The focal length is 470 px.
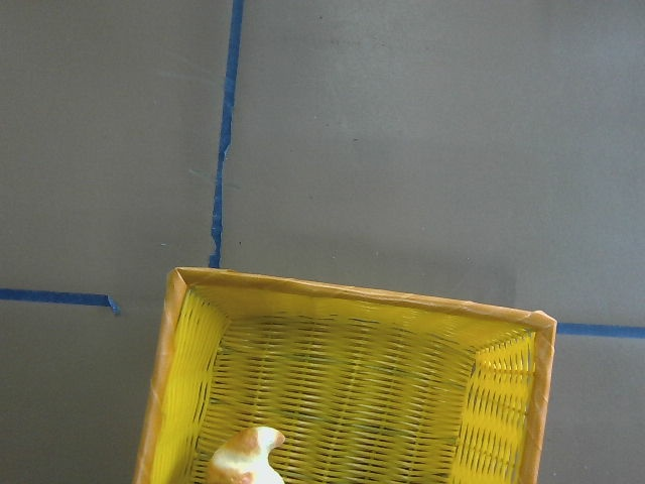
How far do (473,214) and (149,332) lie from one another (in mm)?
302

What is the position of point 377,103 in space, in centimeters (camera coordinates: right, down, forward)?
(4.8, -12.4, 42.0)

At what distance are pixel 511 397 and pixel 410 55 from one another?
303mm

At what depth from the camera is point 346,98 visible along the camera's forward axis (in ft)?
1.378

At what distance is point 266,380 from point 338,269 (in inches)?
4.39

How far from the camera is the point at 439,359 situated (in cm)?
39.6

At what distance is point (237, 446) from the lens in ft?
1.186

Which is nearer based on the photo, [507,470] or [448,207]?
[507,470]

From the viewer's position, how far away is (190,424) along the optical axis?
14.72 inches

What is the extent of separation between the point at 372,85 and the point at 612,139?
22.3cm

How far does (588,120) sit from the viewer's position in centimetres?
42.2

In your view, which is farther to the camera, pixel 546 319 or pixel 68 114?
pixel 68 114

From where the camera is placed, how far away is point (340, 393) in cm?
39.0

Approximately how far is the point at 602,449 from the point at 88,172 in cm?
51.0

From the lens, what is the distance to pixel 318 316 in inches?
15.44

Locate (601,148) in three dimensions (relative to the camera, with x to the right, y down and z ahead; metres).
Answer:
(0.251, -0.083, 0.420)

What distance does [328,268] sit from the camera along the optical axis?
16.10 inches

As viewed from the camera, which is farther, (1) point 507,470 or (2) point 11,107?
(2) point 11,107

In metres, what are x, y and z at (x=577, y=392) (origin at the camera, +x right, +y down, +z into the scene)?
(0.221, 0.132, 0.405)

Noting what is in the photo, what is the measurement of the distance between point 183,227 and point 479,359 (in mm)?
278

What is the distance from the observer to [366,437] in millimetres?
389
